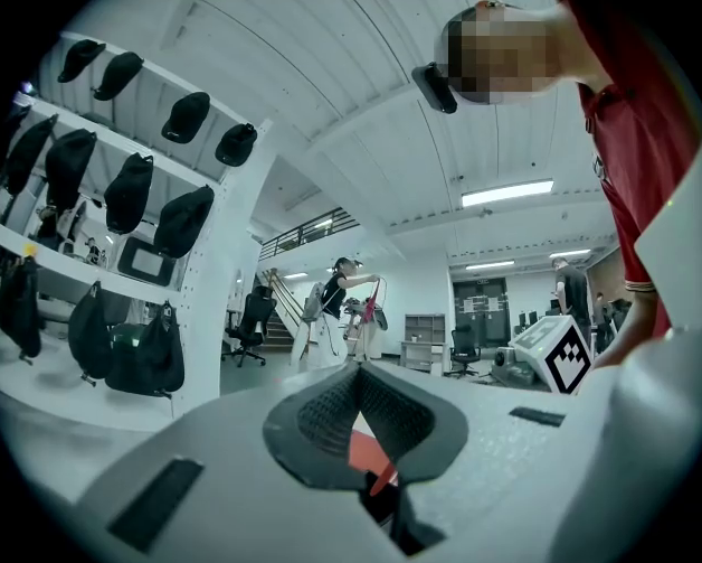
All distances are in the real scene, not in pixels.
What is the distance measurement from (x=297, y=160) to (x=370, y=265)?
10.745ft

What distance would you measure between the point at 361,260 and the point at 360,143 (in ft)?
10.652

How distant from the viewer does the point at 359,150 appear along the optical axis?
5.511ft

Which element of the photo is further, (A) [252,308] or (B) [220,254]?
(A) [252,308]

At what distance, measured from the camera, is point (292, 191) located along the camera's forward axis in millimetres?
4173

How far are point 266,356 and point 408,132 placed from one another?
12.447 ft

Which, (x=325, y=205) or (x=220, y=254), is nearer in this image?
(x=220, y=254)

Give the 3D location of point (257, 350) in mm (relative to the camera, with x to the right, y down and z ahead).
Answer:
(-1746, 1296, 2808)

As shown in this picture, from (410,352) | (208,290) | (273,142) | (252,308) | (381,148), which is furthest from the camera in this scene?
(410,352)

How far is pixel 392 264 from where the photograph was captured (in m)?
4.194

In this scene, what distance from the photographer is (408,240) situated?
3.565 m

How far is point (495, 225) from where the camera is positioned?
2571 millimetres

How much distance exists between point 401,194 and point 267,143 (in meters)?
1.886

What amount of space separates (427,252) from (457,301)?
8.160 feet

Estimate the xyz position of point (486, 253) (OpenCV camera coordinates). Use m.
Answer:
(3.442, -0.711, 3.568)

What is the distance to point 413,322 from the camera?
3566mm

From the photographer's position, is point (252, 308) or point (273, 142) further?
point (252, 308)

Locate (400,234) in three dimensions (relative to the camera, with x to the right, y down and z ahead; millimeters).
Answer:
(934, -887, 3042)

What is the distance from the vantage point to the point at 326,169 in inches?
72.60

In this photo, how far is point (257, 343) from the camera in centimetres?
220.2

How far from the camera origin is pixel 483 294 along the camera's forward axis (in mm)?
4666

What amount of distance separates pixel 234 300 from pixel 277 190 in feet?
10.845

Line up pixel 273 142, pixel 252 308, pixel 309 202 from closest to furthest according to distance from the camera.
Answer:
pixel 273 142 < pixel 252 308 < pixel 309 202
